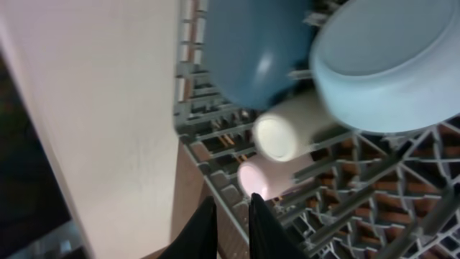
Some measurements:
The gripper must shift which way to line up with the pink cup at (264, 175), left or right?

right

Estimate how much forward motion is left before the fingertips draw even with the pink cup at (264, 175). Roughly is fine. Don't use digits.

seven inches

